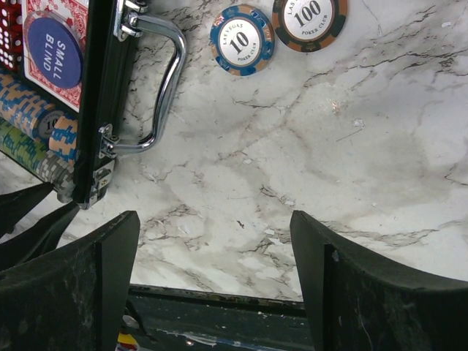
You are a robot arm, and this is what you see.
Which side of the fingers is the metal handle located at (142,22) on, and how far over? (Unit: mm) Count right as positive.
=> -45
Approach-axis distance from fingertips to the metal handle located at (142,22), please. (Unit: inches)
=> 4.3
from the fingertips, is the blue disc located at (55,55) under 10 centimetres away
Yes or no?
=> No.
